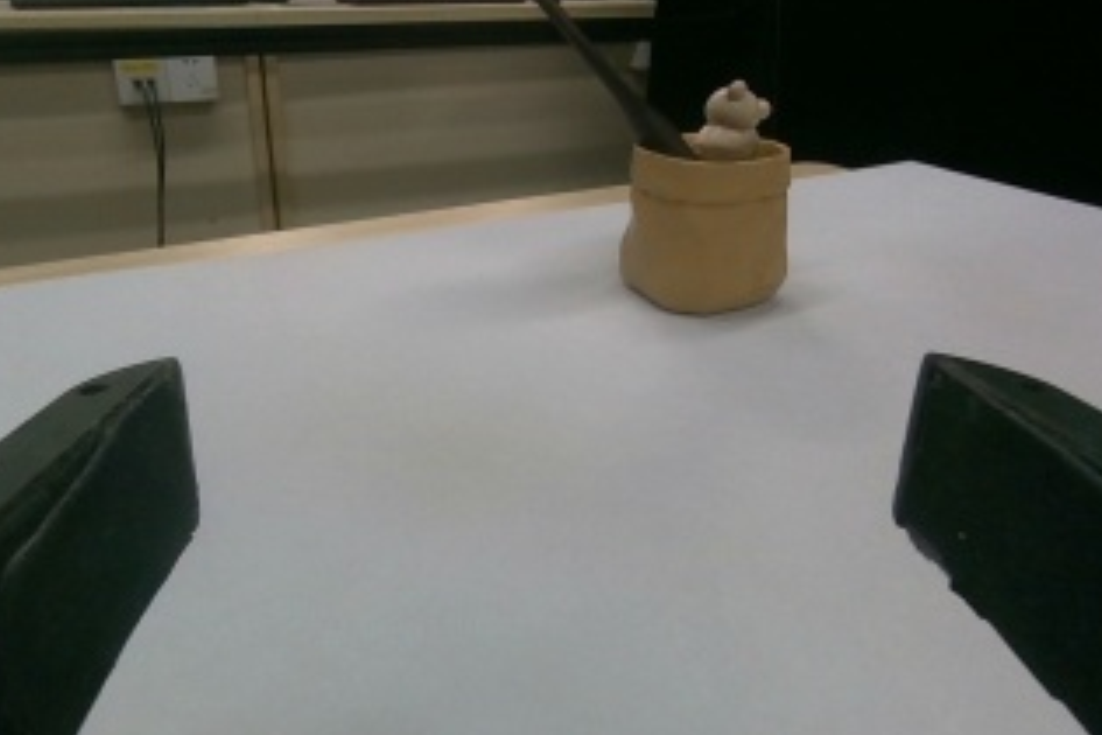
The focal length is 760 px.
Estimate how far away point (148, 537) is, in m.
0.08
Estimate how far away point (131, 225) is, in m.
1.43
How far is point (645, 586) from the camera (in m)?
0.22
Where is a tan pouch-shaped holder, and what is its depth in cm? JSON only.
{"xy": [701, 257], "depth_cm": 36.7}
